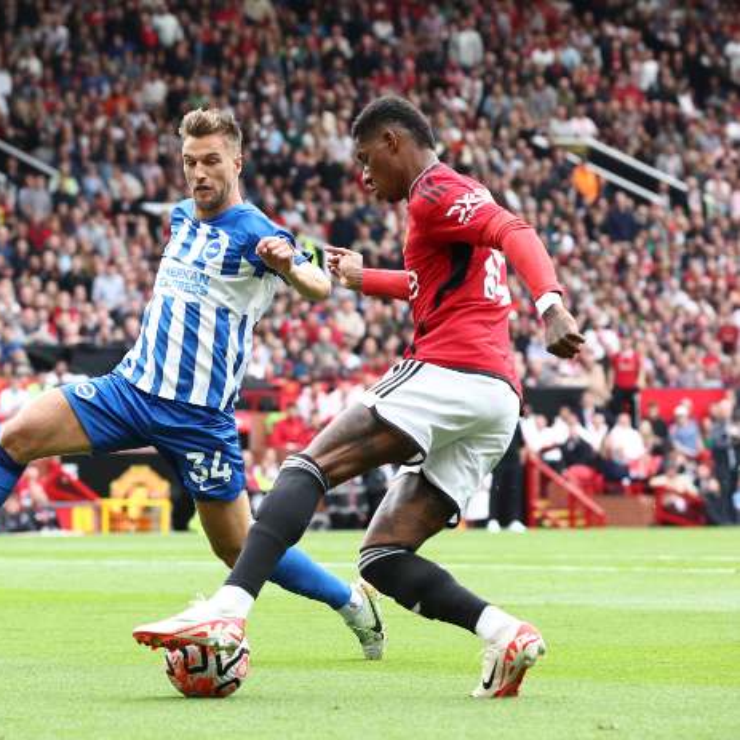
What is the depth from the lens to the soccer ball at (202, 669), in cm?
759.8
